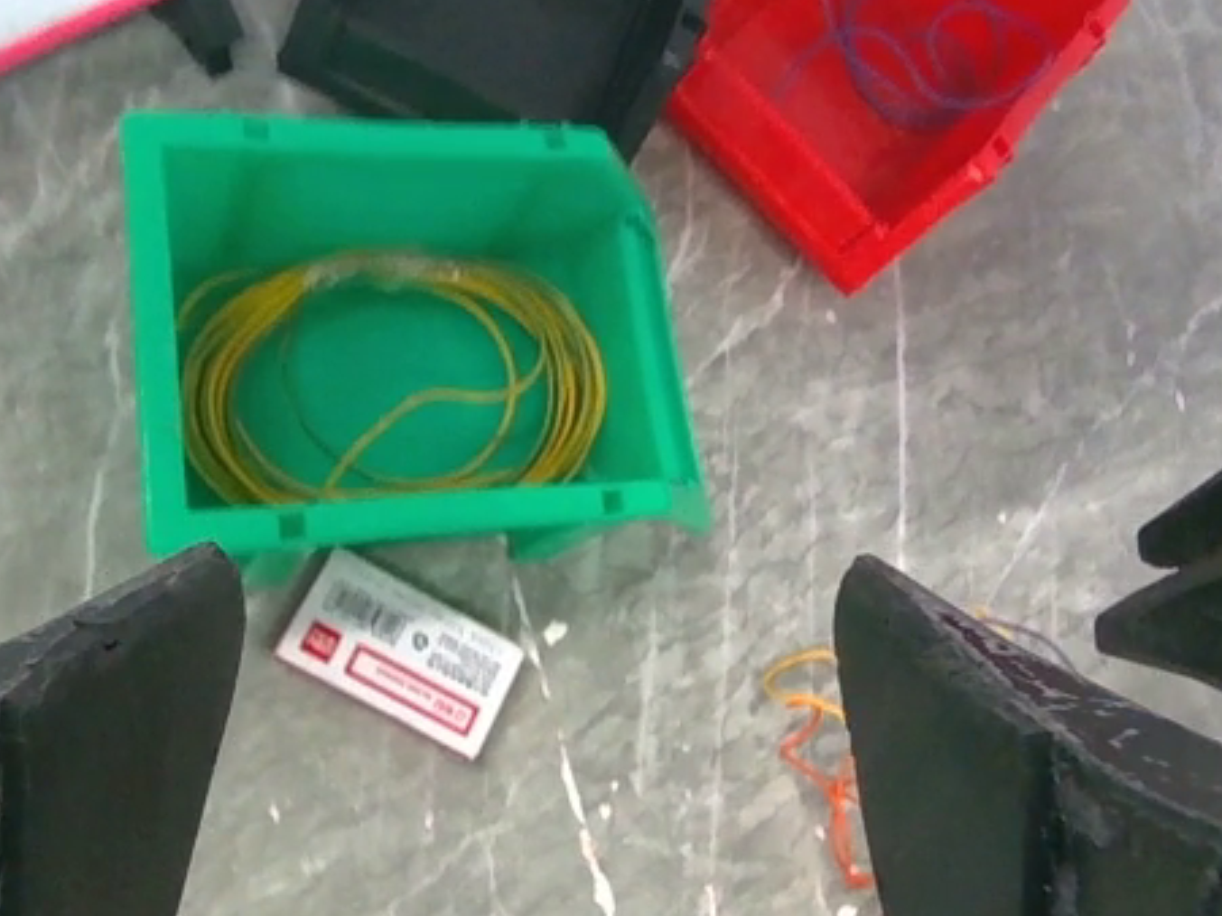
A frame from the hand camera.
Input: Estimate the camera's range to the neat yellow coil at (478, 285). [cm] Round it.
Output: 40 centimeters.
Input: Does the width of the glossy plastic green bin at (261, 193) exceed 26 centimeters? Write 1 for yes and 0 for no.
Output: 0
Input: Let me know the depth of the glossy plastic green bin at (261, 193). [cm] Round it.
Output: 34 centimeters.
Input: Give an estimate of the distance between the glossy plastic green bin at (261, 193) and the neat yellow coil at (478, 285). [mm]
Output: 86 millimeters.
